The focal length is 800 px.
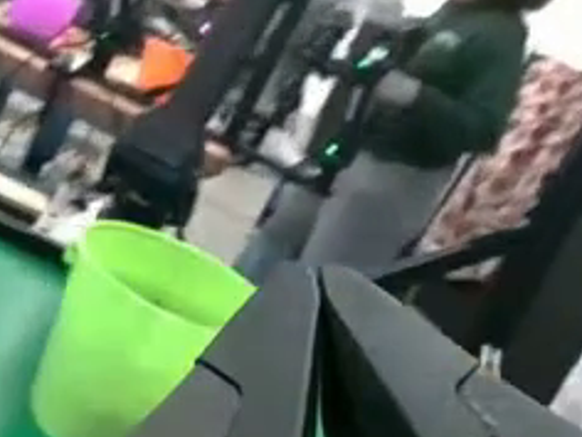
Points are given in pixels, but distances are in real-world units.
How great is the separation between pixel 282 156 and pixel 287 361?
193.7cm

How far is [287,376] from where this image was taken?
7.4 cm

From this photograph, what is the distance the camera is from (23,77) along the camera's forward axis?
167.4cm

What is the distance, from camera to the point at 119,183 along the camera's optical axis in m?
0.76

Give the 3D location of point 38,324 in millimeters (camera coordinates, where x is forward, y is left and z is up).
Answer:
(618, 197, -82)

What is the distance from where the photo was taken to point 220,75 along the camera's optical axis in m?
0.75

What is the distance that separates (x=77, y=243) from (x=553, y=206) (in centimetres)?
48.0

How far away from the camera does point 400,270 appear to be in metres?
0.78

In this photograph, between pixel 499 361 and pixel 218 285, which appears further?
pixel 499 361

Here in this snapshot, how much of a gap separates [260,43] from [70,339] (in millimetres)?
381

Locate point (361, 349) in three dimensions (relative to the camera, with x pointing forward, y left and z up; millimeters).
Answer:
(81, -7, -13)

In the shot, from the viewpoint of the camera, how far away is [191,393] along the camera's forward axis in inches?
2.75

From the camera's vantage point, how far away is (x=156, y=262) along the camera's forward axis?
0.59 metres

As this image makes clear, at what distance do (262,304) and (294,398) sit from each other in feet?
0.07

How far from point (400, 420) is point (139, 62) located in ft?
6.61

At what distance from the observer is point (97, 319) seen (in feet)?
1.54

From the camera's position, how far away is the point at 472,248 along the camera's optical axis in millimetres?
782

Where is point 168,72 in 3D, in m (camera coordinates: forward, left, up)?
(1.957, 0.305, 0.363)

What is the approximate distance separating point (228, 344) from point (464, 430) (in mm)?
25
